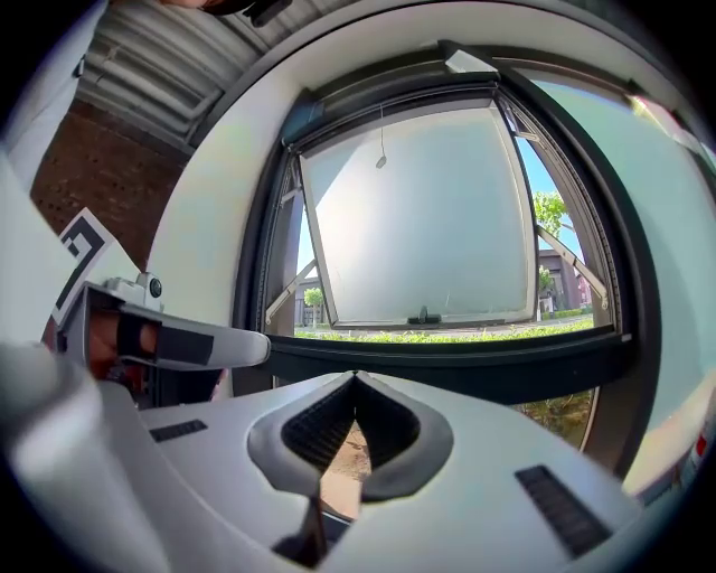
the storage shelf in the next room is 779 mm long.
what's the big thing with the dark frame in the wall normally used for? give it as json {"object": "window", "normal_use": "letting light and fresh air into a room"}
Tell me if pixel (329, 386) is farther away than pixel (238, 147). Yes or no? No
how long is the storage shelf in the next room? the storage shelf is 779 mm long.
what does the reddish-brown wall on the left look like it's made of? brick
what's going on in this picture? a gripper is held in front of a dark-framed window that's tilted open, with greenery and blue sky outside.
